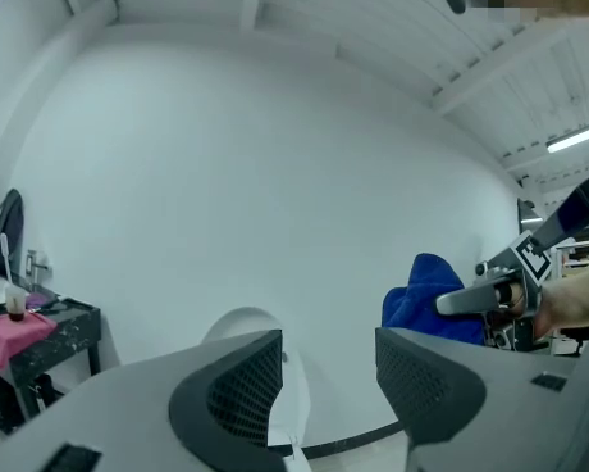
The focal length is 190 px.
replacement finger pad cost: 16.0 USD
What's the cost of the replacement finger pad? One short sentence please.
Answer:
The replacement finger pad costs 16.0 USD.
As seen in the photo, which lies farther from the camera: point column 156, row 208 or the spot at column 242, row 325?
Answer:
Point column 156, row 208
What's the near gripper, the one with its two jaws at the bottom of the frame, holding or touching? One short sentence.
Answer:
It isn't holding anything; its jaws are open and empty.
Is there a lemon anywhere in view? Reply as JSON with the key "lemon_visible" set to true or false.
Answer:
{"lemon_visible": false}
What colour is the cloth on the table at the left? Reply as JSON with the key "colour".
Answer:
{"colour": "pink"}
